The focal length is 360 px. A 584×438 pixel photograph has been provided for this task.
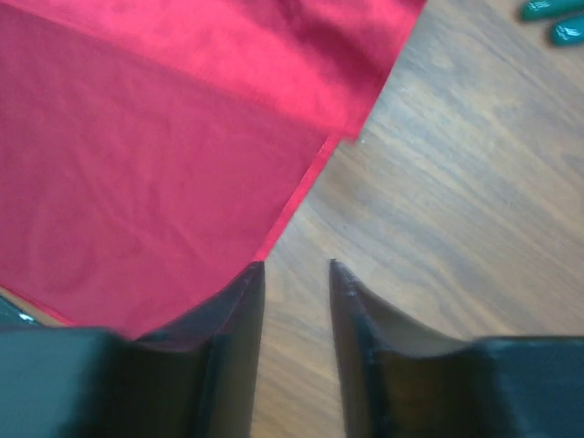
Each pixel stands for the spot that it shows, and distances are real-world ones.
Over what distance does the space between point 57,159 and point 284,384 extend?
260 millimetres

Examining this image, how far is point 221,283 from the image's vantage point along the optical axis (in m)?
0.29

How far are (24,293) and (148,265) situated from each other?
0.13 metres

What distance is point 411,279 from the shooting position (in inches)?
10.51

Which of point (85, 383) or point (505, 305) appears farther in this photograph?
point (505, 305)

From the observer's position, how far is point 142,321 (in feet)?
1.01

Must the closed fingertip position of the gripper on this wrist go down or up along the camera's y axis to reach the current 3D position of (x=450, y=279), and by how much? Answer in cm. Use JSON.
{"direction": "down", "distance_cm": 2.3}

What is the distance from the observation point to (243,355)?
0.10 meters

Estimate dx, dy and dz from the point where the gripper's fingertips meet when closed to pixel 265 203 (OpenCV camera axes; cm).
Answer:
(-2.4, -3.3, 11.6)

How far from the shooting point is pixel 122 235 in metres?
0.29

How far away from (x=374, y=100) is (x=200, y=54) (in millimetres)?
122

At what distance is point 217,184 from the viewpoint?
26.6cm

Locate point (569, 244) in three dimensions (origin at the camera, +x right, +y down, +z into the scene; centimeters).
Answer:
(18.7, 1.3, 24.5)

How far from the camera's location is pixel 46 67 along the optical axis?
0.845 feet

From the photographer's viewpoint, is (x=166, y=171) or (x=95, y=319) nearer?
(x=166, y=171)

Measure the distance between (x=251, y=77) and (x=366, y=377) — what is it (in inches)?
8.58

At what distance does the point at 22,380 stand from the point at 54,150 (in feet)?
0.99

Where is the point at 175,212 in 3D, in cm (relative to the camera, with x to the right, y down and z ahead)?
(-9.5, -1.0, 27.6)

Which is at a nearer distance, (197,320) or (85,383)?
(85,383)

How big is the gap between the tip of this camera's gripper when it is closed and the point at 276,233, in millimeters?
123

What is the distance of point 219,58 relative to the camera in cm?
24.1

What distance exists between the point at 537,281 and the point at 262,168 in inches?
8.43

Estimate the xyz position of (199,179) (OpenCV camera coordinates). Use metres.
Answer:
(-0.074, -0.034, 0.266)

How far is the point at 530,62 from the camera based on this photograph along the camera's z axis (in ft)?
0.71

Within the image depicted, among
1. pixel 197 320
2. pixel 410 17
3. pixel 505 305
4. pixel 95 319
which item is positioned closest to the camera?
pixel 197 320

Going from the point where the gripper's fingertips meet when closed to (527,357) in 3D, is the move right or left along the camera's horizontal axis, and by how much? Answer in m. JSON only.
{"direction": "right", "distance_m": 0.022}

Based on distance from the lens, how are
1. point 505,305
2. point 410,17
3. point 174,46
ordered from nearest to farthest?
point 410,17 → point 174,46 → point 505,305
